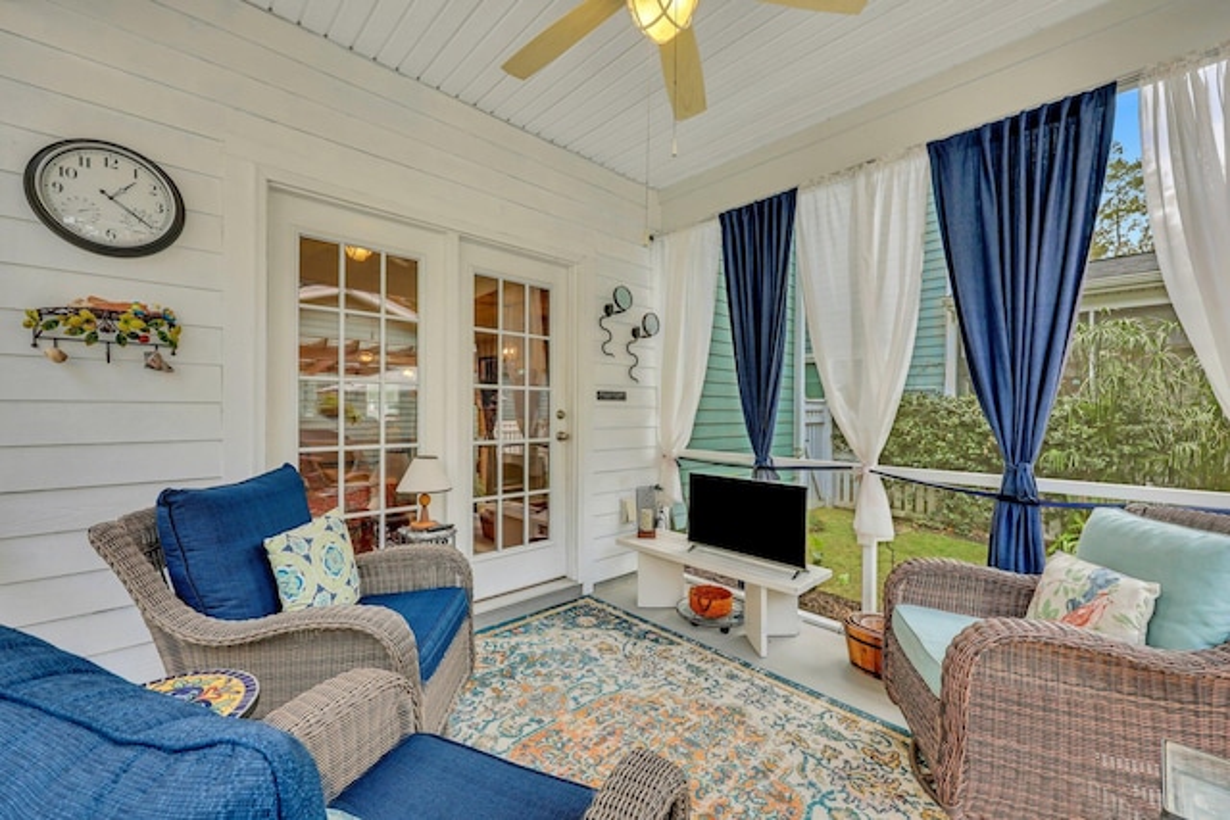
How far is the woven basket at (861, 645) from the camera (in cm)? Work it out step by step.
Edge pixels: (864, 612), (864, 672)
True span ~ 29.0 cm
Apparent span = 672 - 612 = 60 px
Focal length ~ 510 px
Distance = focal length * true span / apparent span = 510 * 29.0 / 60 = 246.5 cm
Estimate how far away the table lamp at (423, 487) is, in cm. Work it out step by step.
Edge pixels: (425, 454), (424, 530)
True span ~ 38.6 cm
Apparent span = sqrt((425 - 424)**2 + (530 - 454)**2) = 76 px
Distance = focal length * true span / apparent span = 510 * 38.6 / 76 = 259.0 cm
